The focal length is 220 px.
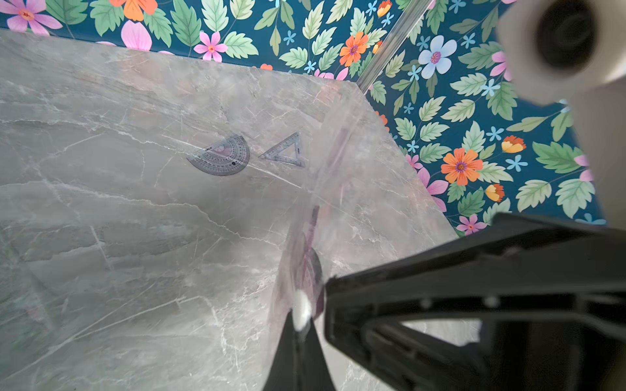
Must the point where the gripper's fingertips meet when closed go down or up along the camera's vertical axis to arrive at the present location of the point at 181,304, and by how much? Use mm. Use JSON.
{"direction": "down", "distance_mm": 55}

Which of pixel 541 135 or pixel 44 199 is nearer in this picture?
pixel 44 199

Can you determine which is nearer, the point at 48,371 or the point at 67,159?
the point at 48,371

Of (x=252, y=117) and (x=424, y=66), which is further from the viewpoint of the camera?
(x=424, y=66)

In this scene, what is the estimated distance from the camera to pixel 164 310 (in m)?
0.22

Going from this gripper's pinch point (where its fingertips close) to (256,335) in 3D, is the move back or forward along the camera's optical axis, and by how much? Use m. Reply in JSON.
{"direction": "forward", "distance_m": 0.148}

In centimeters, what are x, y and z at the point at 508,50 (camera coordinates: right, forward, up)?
(6.8, 7.2, 4.5)

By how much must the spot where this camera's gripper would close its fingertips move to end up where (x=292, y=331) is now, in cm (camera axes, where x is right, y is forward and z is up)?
(-0.4, -1.6, 0.5)

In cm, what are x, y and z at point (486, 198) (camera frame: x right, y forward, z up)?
(44.8, 52.8, -0.4)

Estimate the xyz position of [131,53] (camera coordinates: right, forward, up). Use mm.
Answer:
(-276, 354, 218)

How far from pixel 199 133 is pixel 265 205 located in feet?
0.48

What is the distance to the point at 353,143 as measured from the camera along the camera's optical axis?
510 millimetres

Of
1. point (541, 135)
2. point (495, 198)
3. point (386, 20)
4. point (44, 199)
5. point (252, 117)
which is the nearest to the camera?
point (44, 199)

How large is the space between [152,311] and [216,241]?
0.293 ft

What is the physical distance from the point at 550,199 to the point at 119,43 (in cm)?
85.6

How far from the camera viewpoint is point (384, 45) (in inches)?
24.45

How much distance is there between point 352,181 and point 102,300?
0.39 meters

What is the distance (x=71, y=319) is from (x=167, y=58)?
382 mm

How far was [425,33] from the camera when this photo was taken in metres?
0.56

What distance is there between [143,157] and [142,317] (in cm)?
18.0

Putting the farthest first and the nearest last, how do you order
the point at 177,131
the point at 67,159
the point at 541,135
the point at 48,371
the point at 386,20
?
the point at 386,20 → the point at 541,135 → the point at 177,131 → the point at 67,159 → the point at 48,371

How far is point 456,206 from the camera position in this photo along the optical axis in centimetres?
58.4

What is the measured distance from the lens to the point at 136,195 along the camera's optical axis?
25.8 cm

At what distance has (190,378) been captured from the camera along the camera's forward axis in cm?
20.4

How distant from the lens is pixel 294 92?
1.650 feet

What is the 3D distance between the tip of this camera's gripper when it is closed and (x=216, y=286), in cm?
18.8

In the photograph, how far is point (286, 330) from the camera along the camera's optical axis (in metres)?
0.08
